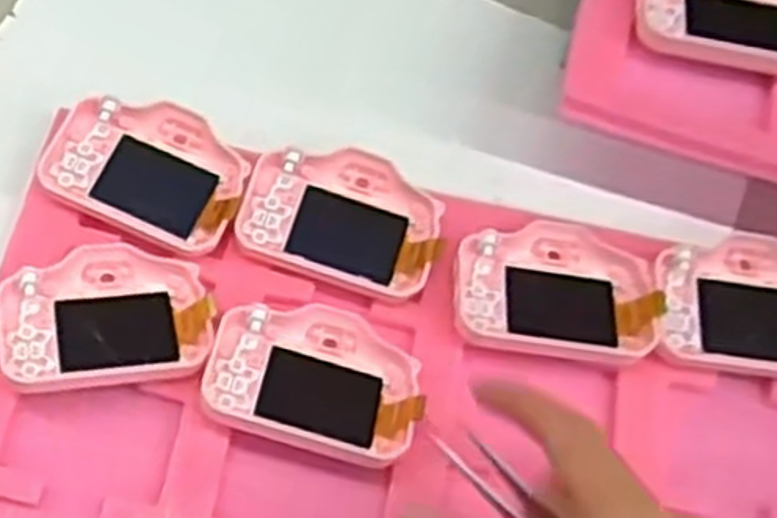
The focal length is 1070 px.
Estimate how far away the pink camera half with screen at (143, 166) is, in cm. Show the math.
Edge pixels: (55, 130), (238, 207)
Real size ≈ 8.7 cm
Size in the image = √((238 − 55)² + (207 − 130)²) = 199 px
Distance from the camera = focal length × real size ÷ size in the image = 1070 × 8.7 ÷ 199 = 46.8 cm
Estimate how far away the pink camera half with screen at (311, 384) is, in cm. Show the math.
Edge pixels: (212, 346), (421, 409)
Real size ≈ 8.8 cm
Size in the image = √((421 − 212)² + (409 − 346)²) = 218 px
Distance from the camera = focal length × real size ÷ size in the image = 1070 × 8.8 ÷ 218 = 43.2 cm
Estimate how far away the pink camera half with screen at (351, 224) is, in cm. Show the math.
Edge pixels: (247, 185), (436, 245)
Real size ≈ 8.6 cm
Size in the image = √((436 − 247)² + (245 − 185)²) = 198 px
Distance from the camera = focal length × real size ÷ size in the image = 1070 × 8.6 ÷ 198 = 46.5 cm
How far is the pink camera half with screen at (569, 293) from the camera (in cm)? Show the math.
Edge pixels: (453, 274), (660, 304)
Real size ≈ 9.0 cm
Size in the image = √((660 − 453)² + (304 − 274)²) = 209 px
Distance from the camera = focal length × real size ÷ size in the image = 1070 × 9.0 ÷ 209 = 46.1 cm
